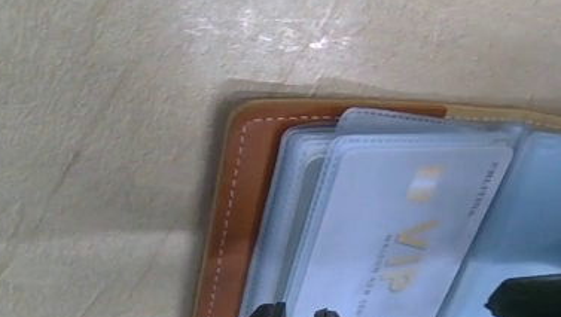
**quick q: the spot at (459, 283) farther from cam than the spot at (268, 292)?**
Yes.

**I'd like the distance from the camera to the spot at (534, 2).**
157 millimeters.

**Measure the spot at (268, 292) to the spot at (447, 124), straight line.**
63 millimeters.

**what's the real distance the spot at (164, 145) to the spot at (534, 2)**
97 millimeters.

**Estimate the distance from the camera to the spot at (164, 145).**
146 millimeters.

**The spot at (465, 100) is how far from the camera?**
167 millimeters.

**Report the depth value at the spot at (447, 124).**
160 millimeters.

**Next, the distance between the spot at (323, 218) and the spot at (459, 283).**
63 millimeters.

